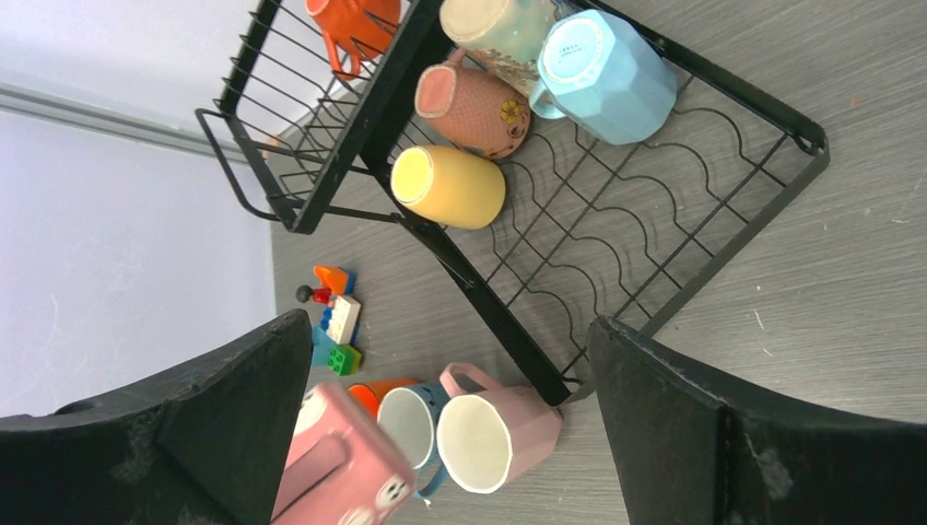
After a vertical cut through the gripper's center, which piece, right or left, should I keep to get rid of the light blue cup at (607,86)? left
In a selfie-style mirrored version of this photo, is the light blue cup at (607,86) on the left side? yes
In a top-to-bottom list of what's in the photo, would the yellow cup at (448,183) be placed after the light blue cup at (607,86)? yes
